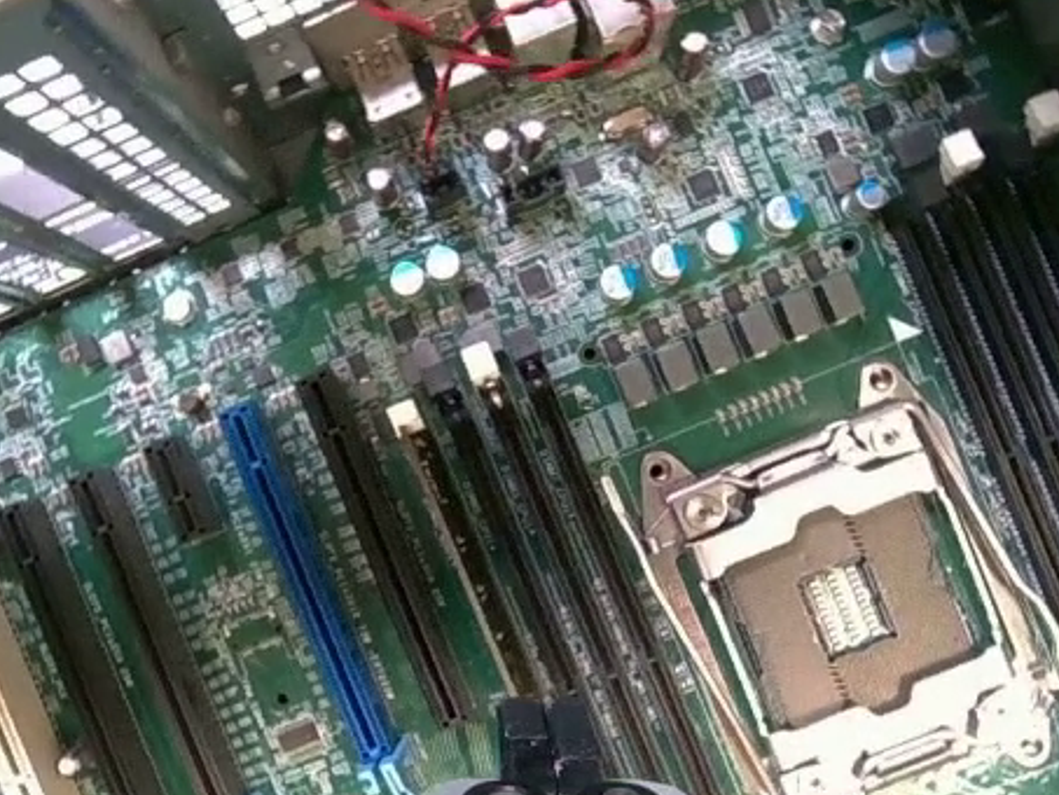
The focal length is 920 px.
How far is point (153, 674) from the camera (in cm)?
21.9
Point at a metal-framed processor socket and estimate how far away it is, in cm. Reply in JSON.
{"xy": [835, 609], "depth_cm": 21.7}
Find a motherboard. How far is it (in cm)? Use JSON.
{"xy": [171, 386], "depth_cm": 22.8}
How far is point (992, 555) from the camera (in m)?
0.216
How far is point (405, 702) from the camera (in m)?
0.225
